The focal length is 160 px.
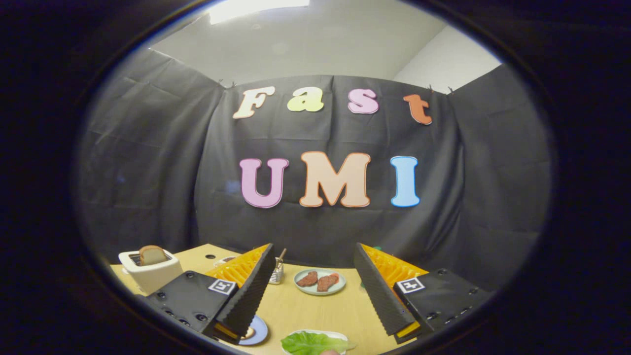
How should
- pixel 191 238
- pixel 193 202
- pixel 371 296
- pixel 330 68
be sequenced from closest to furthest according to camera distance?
pixel 371 296 < pixel 191 238 < pixel 193 202 < pixel 330 68

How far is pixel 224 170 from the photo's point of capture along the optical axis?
0.89 m

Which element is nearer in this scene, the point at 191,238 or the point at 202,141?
the point at 191,238

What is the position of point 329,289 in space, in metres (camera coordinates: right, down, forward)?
(0.036, 0.446, 0.472)

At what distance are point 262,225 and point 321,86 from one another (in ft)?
3.66

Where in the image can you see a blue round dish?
(258, 331)

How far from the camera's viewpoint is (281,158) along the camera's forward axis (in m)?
0.87

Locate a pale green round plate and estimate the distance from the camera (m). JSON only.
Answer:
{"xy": [319, 282], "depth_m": 0.505}

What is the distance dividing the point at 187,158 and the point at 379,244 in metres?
1.35

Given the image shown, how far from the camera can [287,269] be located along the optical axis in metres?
0.62

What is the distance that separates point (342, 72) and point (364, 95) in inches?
46.90

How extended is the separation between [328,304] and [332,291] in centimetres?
7.1

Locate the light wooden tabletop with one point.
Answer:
(300, 308)

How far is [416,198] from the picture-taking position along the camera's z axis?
770 millimetres

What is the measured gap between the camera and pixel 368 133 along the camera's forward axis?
0.85 m

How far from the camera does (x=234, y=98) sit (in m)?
1.02

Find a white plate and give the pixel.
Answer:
(340,336)

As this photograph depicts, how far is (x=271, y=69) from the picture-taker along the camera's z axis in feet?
5.35

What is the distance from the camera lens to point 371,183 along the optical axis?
0.81m

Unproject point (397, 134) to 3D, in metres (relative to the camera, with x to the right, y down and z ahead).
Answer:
(0.460, -0.332, 0.836)

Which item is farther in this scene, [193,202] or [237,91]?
[237,91]

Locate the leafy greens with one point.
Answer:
(311, 343)

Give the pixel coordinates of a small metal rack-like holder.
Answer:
(277, 272)
